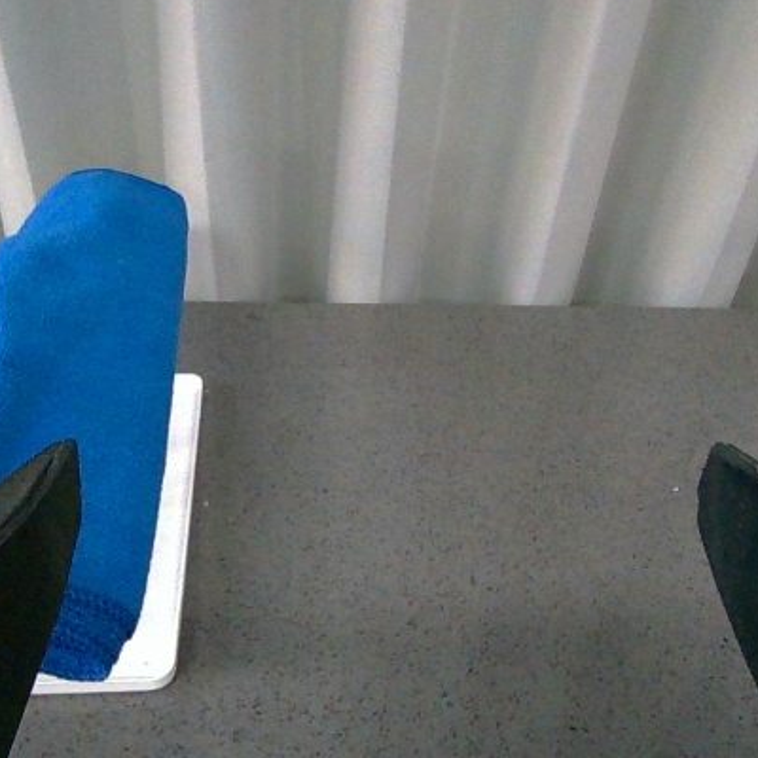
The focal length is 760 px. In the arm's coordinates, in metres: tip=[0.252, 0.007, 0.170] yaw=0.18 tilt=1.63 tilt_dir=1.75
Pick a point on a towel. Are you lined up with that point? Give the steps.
Towel: at (52, 398)
Going straight down, the gripper lands: below the image
Gap right in the image: about -0.112 m
Gap up in the image: about 0.181 m
Image right, in the arm's axes = (cos(yaw), sin(yaw)) = (cos(0.18), sin(0.18)) = (0.984, 0.179)
Image up, in the arm's axes = (-sin(yaw), cos(yaw)) = (-0.179, 0.984)
Move = gap right * image right + gap up * image up = -0.112 * (0.984, 0.179) + 0.181 * (-0.179, 0.984) = (-0.143, 0.158) m
Target = tip + move = (0.252, 0.007) + (-0.143, 0.158) = (0.109, 0.165) m
Length of the move = sqrt((-0.143)^2 + 0.158^2) = 0.213 m
Lined up (within 0.02 m)? 0.213 >= 0.02, so no
